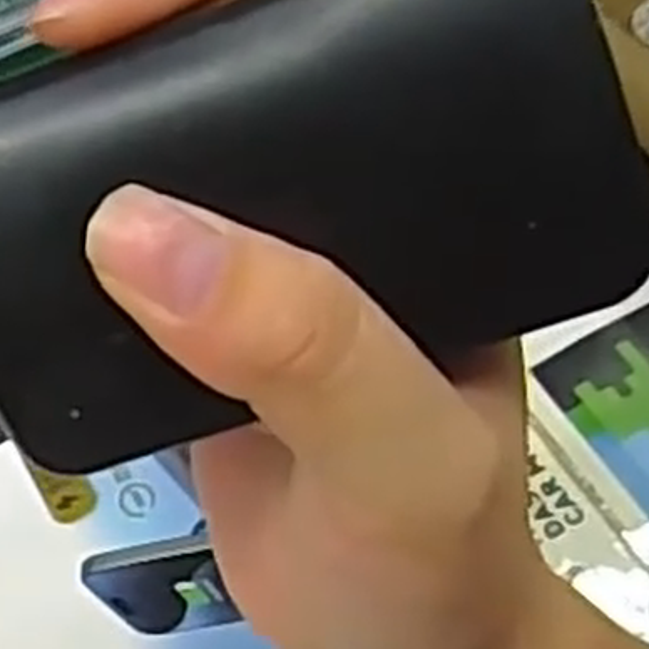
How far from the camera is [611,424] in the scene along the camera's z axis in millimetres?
507

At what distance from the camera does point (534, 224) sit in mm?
165

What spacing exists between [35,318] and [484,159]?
0.060 meters

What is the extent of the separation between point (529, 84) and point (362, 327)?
3.6 cm

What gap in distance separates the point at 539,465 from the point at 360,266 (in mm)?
344

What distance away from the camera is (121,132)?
0.163 metres

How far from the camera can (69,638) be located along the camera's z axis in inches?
17.55

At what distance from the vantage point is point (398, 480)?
16.9cm

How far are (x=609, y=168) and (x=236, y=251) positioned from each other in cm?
4.7

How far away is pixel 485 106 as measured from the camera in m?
0.161

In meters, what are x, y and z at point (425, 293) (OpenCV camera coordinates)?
(0.013, -0.004, 0.167)

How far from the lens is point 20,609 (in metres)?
0.450

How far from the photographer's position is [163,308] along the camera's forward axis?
0.508 ft

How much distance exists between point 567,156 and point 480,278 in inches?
0.75

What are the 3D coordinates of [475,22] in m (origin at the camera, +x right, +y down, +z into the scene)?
(0.019, -0.038, 0.160)

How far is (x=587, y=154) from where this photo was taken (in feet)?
0.531

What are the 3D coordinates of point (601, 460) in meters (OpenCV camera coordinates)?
(0.101, 0.049, 0.500)

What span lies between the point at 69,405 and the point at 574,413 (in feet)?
1.185
